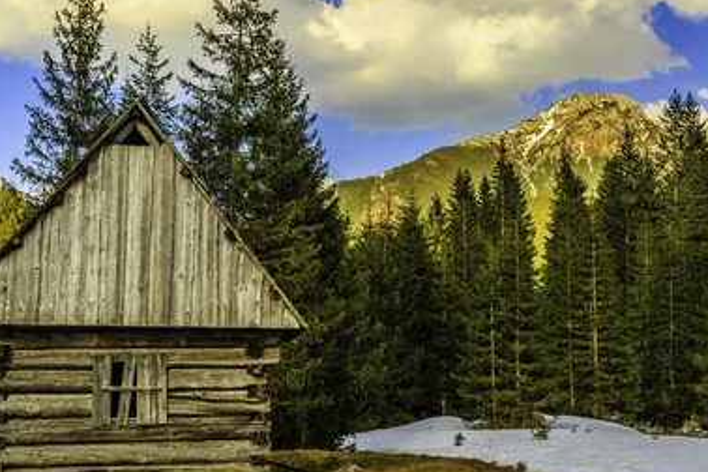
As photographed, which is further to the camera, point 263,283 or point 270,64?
point 270,64

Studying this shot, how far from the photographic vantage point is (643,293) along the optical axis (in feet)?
172

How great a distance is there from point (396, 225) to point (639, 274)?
21275mm

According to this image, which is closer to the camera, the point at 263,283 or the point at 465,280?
the point at 263,283

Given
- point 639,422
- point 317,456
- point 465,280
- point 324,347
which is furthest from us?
point 465,280

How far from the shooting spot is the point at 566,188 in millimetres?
78705

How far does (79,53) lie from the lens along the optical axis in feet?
95.3

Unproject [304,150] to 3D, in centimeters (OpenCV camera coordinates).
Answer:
(-176, -306, 2631)

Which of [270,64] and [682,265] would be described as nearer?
[270,64]

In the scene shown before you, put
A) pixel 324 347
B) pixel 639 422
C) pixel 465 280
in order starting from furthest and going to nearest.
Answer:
pixel 465 280
pixel 639 422
pixel 324 347

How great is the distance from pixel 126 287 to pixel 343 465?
713 centimetres

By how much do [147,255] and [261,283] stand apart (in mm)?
2385

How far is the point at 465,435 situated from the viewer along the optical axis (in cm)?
2600

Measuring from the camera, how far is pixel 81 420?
14791 mm

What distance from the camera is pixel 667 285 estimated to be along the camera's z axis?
51304 mm

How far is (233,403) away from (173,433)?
132 centimetres

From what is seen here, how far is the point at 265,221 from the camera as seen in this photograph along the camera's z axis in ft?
79.5

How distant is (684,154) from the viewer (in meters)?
70.5

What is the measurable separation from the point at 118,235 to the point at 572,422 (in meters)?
20.7

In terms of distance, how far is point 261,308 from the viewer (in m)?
15.2

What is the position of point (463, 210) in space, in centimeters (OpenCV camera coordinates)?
(1197, -274, 7783)

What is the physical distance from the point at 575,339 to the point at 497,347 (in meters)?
7.25

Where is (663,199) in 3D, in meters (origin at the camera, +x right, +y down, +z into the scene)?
(30.88, -3.66, 69.82)
